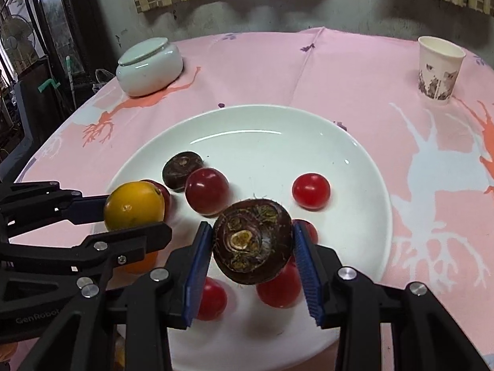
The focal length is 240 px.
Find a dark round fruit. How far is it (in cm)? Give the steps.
Location: (254, 230)
Edge pixels: (214, 241), (292, 241)
Apparent size = 292 - 214 = 78 px
Real size ~ 3.7 cm
Depth = focal length * real size / apparent size = 240 * 3.7 / 78 = 11.4 cm
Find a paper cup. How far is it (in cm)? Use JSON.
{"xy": [441, 57], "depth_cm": 21.5}
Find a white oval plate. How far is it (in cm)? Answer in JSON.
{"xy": [260, 145], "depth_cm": 25.4}
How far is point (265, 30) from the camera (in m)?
0.933
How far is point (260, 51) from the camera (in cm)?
44.8
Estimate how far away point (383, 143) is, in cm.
23.9
